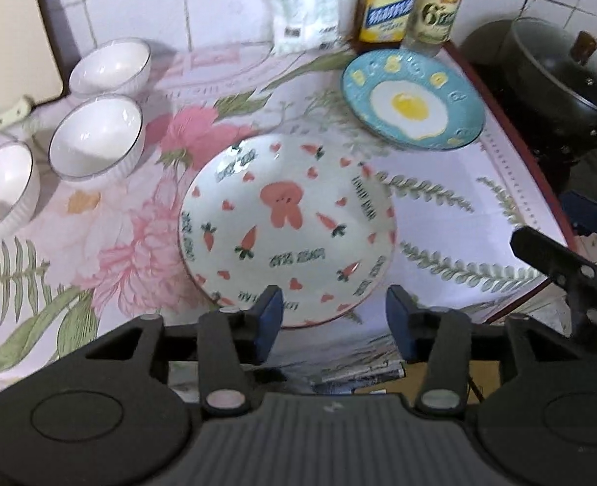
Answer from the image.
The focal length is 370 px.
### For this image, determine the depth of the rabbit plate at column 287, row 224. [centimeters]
35.5 centimeters.

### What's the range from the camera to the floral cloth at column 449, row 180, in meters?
0.415 meters.

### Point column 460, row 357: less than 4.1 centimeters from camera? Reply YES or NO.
NO.

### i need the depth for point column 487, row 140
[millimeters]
451 millimeters.

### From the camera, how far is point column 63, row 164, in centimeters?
34.5 centimeters.

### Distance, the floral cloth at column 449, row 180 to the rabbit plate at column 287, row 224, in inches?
8.3 inches.

